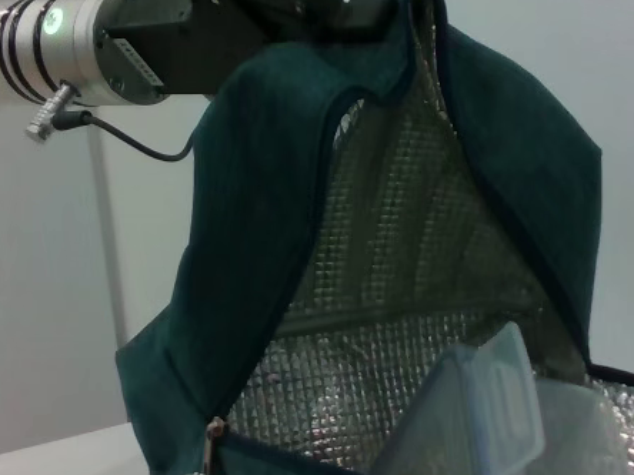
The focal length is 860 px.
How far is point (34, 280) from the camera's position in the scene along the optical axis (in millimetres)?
1482

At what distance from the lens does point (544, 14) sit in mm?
585

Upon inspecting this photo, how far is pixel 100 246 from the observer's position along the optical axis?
151.5cm

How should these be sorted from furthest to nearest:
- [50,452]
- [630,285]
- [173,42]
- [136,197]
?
1. [136,197]
2. [50,452]
3. [630,285]
4. [173,42]

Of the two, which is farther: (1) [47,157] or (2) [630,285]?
(1) [47,157]

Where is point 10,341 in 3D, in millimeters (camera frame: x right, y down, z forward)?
(-520, 178, 1474)

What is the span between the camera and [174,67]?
450 mm

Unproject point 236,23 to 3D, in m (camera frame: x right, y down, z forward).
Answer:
(-0.037, -0.098, 0.399)

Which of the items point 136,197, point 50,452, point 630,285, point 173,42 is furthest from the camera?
point 136,197

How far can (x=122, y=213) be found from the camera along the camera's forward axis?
1.422m

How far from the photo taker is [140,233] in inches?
53.52

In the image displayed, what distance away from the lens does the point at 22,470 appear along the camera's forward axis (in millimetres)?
721

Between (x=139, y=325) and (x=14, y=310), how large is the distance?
0.226m

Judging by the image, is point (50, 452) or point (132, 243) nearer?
point (50, 452)

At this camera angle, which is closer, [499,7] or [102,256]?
[499,7]

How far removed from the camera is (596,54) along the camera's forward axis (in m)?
0.555

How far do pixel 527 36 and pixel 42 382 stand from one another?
45.54 inches

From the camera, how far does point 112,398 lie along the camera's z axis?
60.58 inches

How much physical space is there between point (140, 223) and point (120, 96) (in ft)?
2.959

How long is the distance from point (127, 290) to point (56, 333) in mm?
161

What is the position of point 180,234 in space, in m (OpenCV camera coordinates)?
(-0.192, -0.004, 1.215)

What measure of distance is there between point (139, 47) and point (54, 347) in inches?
45.10

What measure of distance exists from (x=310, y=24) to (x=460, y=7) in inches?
12.25
